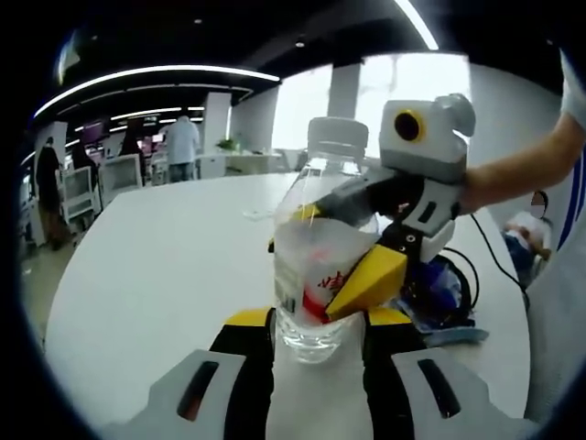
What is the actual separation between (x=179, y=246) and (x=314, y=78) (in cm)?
403.3

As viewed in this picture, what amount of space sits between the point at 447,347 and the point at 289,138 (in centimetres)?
421.4

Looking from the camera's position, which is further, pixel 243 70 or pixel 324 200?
pixel 243 70

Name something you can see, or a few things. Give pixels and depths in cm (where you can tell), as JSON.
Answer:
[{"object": "black cable", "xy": [475, 274]}, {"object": "clear water bottle", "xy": [319, 266]}, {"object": "round white table", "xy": [156, 275], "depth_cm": 19.2}]

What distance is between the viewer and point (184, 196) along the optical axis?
1.722ft

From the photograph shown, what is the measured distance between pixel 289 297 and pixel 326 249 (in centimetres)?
3.7

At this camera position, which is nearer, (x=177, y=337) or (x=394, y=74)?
(x=177, y=337)

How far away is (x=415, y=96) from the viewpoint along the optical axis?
192.7 cm

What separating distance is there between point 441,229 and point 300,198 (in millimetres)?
86

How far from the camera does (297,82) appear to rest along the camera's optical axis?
3336mm

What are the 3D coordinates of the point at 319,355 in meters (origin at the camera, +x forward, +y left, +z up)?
(0.129, -0.005, -0.102)

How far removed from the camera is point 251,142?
4820mm

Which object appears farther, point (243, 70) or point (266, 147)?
point (266, 147)

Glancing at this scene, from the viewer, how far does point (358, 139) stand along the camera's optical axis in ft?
0.28

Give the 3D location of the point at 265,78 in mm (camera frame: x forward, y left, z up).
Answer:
(3391, 1051, 3361)

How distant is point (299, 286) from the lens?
0.10 meters

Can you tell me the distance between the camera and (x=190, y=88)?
11.298ft

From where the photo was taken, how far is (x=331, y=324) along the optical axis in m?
0.11
